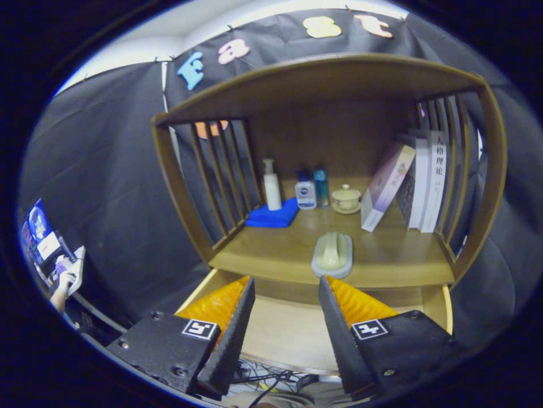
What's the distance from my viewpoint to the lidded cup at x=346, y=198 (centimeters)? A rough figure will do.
49 centimeters
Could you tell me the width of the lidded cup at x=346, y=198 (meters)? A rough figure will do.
0.08 meters
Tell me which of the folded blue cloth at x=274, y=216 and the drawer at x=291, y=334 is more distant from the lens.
The folded blue cloth
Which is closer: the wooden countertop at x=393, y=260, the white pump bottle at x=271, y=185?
The wooden countertop
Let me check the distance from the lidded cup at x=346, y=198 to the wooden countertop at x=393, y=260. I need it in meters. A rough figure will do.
0.24 meters
